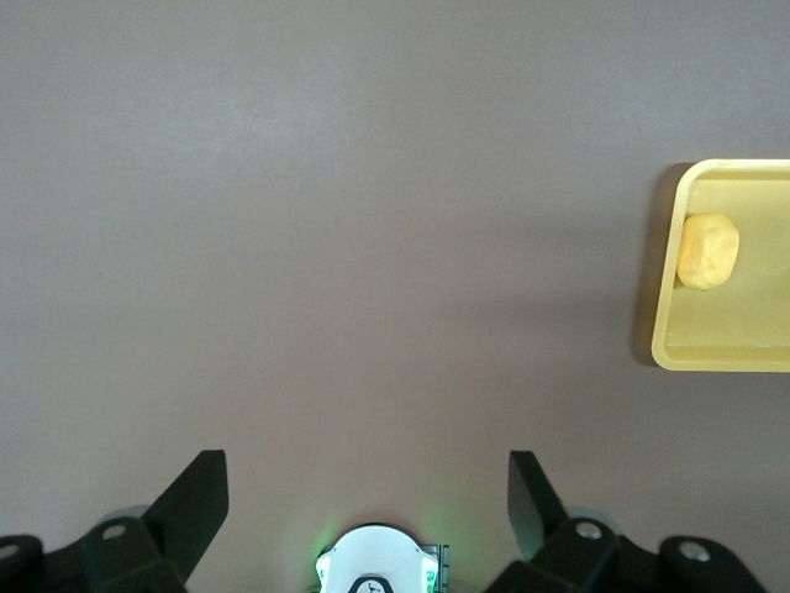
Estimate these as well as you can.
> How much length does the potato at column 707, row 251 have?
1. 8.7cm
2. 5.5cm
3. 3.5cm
1
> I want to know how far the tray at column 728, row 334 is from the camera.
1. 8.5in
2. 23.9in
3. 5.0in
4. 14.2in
2
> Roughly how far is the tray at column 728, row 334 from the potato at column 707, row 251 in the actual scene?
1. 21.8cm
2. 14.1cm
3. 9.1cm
2
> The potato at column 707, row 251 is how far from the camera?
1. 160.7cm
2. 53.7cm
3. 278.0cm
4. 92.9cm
2
